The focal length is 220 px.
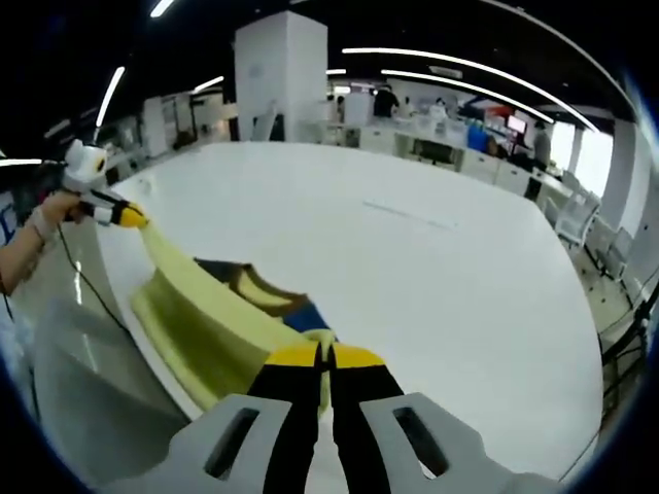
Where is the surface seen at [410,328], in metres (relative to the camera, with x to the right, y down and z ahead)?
(0.114, 0.110, 0.265)

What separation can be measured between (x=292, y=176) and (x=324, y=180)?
0.406 ft

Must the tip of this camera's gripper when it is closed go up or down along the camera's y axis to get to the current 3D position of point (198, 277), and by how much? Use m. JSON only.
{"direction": "up", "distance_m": 0.026}

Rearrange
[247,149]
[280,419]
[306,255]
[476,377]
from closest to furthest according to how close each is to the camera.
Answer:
[280,419] < [476,377] < [306,255] < [247,149]

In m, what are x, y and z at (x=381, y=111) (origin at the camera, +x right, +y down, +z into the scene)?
(1.097, -2.674, 3.595)

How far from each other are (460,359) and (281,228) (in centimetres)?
41.0

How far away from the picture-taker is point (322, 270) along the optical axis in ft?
1.182

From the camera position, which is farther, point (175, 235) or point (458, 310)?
point (175, 235)

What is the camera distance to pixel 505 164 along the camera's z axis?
1.535 m

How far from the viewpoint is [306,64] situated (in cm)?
225.3

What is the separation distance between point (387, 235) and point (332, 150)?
79.3cm

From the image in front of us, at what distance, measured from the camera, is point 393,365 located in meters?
0.225

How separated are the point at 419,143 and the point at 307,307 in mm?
3286

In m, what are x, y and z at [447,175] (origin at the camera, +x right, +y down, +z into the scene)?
(0.544, -0.323, 0.830)

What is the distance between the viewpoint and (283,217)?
19.67 inches

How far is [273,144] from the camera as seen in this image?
49.47 inches

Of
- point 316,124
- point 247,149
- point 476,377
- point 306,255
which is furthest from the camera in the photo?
point 316,124

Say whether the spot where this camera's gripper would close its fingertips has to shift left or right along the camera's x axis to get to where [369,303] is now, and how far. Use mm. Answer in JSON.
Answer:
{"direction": "right", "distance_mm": 52}

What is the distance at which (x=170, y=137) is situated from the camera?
4.416m

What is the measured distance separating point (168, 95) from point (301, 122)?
15.727 feet

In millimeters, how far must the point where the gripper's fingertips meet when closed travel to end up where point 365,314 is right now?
171

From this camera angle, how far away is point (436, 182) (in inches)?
28.90

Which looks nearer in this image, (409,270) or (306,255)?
(409,270)

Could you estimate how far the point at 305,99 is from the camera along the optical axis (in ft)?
8.347

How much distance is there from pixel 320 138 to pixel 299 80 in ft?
3.071

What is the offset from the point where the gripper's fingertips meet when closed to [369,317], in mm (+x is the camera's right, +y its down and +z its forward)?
(48, 40, 157)

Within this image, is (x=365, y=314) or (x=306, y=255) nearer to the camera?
(x=365, y=314)
